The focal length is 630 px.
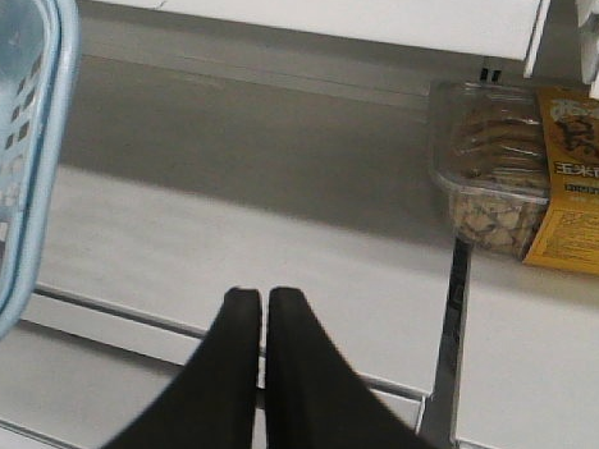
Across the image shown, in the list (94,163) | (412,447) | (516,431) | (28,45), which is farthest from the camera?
(94,163)

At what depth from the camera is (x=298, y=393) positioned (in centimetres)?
8.3

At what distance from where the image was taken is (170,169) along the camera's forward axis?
0.62 m

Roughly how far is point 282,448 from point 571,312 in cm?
46.0

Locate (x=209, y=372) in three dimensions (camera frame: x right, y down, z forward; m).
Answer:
(-0.012, 0.020, 0.087)

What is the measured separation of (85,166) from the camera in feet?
2.04

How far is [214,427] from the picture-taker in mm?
74

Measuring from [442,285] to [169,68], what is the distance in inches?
16.71

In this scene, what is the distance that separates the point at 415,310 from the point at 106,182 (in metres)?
0.31

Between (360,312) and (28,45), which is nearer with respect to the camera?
(28,45)

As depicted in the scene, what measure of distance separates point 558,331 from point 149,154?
1.315 feet

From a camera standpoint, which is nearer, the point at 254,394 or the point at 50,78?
the point at 254,394

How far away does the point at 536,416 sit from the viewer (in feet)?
1.41

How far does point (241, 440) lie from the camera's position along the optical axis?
72mm

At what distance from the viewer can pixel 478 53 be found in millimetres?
252

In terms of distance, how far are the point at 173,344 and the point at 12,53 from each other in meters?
0.24

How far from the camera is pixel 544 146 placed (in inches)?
19.44

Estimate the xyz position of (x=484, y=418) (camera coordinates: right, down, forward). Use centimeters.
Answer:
(11.8, 12.4, 42.8)

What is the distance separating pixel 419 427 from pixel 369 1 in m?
0.29

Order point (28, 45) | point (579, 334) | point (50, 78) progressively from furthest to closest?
point (579, 334) > point (28, 45) > point (50, 78)

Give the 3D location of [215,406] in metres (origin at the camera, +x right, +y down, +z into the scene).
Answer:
(-0.010, 0.022, 0.079)

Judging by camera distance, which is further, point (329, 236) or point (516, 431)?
point (329, 236)

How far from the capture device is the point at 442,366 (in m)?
0.46
